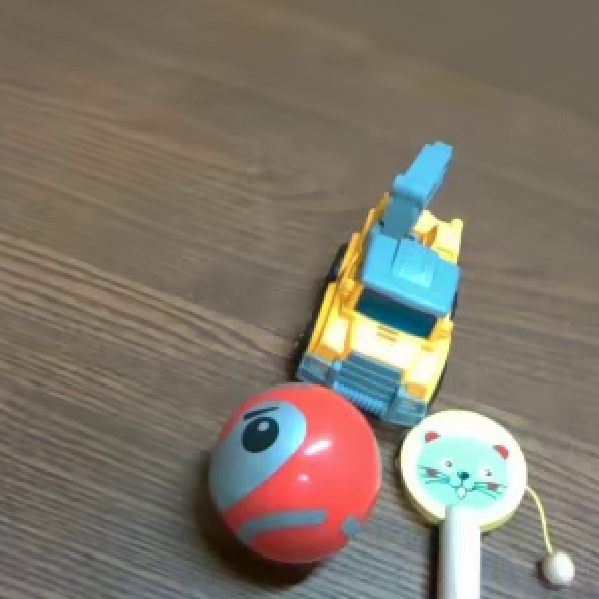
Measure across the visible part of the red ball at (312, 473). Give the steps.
Real span ~ 5.6 cm
Edges: (211, 473), (381, 473)
Apparent span = 381 - 211 = 170 px
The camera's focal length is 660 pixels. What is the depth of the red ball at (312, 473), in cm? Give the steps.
Distance from the camera = focal length * real span / apparent span = 660 * 5.6 / 170 = 21.7 cm
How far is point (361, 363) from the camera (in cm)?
26.4
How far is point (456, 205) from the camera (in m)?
0.435
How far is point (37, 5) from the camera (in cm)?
48.6
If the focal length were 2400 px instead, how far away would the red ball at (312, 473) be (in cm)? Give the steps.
Distance from the camera = focal length * real span / apparent span = 2400 * 5.6 / 170 = 79.1 cm
